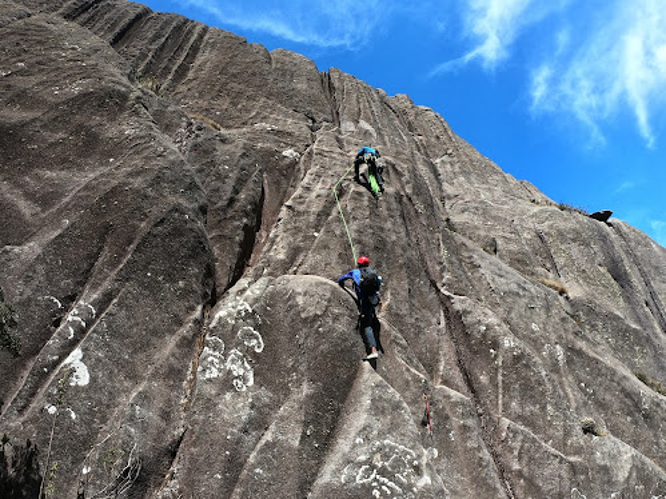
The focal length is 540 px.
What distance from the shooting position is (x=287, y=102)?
1197 inches

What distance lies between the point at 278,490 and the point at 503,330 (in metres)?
10.2

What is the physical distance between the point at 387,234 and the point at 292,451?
32.1ft

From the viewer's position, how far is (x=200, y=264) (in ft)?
57.5

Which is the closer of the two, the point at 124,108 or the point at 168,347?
the point at 168,347

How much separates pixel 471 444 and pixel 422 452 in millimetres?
2757

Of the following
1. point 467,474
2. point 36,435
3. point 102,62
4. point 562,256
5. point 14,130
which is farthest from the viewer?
point 562,256

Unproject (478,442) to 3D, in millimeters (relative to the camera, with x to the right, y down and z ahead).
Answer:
(4308, 5711, 15857)

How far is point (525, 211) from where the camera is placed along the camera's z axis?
109 feet

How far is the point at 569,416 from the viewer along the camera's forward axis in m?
17.7

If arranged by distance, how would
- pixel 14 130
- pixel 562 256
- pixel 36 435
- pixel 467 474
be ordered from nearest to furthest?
pixel 36 435 → pixel 467 474 → pixel 14 130 → pixel 562 256

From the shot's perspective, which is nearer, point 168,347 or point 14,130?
point 168,347

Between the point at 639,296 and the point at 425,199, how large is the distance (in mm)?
14267

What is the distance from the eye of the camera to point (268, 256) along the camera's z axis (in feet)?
63.4

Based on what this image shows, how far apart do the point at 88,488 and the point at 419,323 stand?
36.6 feet

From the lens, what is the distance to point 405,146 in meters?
35.0

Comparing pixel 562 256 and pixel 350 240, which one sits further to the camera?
pixel 562 256

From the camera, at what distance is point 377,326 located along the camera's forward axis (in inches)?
663

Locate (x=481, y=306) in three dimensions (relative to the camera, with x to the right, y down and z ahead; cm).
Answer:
(559, 215, 2044)

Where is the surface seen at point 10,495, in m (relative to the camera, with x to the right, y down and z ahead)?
(-7.16, 5.46, 11.79)

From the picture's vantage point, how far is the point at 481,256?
24.0m

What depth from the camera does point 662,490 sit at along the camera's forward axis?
56.3 feet

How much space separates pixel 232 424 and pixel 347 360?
3.59 m
